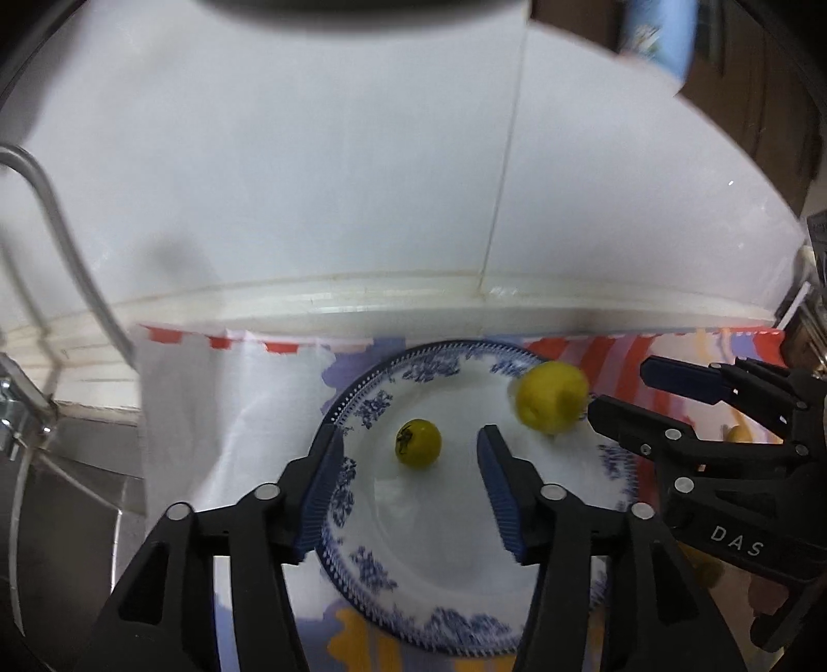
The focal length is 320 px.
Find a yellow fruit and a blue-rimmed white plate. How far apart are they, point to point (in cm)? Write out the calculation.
Yellow fruit: at (417, 439), depth ≈ 17.6 cm
Blue-rimmed white plate: at (412, 549), depth ≈ 15.3 cm
Gap in the image plane ≈ 6.0 cm
Depth gap = 17.6 − 15.3 = 2.3 cm
Total distance = √(gap in the image plane² + depth gap²) = √(6.0² + 2.3²) = 6.4 cm
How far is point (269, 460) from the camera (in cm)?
18.8
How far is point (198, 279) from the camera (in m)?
0.199
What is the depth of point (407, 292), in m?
0.230
